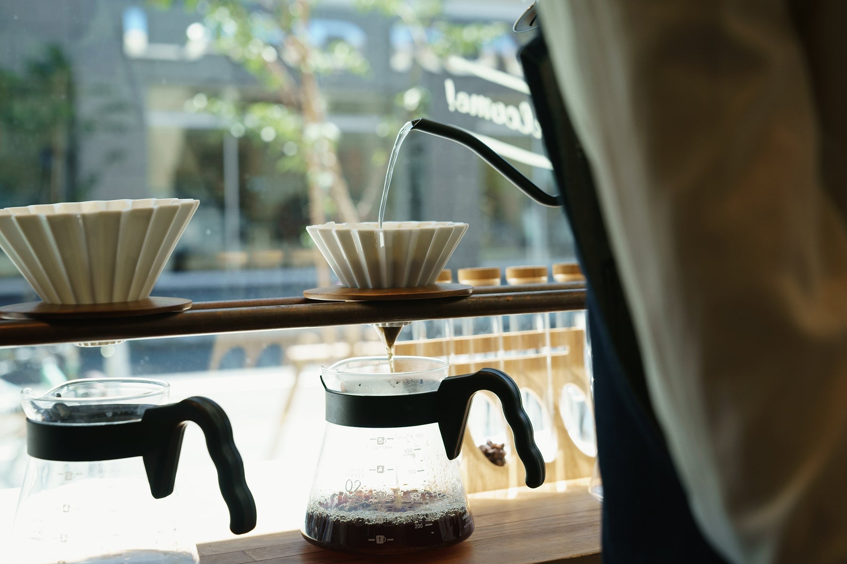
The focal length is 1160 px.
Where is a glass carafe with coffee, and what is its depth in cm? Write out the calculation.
Position in the image: (402, 454)
Endpoints: (317, 545), (482, 370)
Apparent size = √((482 − 317)² + (545 − 370)²) = 241 px
Physical size ≈ 18.9 cm
Distance from the camera = focal length × physical size / apparent size = 1160 × 18.9 / 241 = 91.0 cm
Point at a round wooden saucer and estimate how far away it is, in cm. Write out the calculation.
Position in the image: (388, 293)
Endpoints: (303, 294), (473, 289)
Apparent size = √((473 − 303)² + (294 − 289)²) = 170 px
Physical size ≈ 12.9 cm
Distance from the camera = focal length × physical size / apparent size = 1160 × 12.9 / 170 = 88.0 cm
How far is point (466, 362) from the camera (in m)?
1.083
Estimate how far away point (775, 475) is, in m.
0.544
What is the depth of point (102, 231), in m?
0.814
